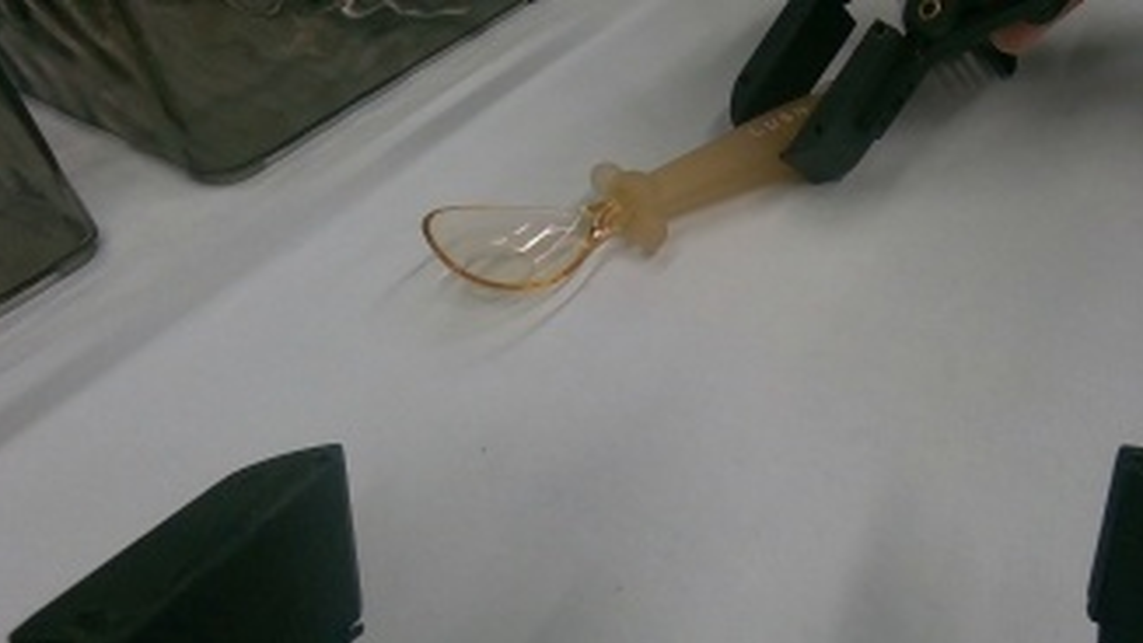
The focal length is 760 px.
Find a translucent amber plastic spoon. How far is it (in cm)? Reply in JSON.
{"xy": [515, 249], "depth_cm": 18.7}
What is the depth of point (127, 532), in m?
0.133
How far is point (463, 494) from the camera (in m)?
0.143
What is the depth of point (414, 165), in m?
0.204
